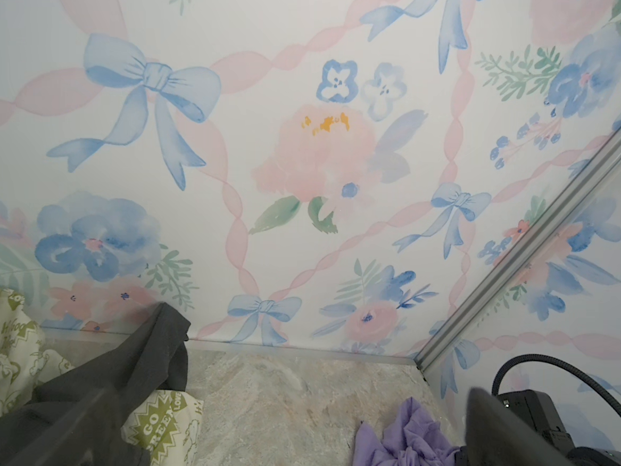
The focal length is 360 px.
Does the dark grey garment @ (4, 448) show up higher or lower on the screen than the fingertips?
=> Lower.
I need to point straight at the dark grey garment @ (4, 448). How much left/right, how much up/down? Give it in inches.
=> Left 9.4 inches / down 8.7 inches.
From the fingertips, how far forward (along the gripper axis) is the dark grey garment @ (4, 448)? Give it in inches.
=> 4.9 inches.
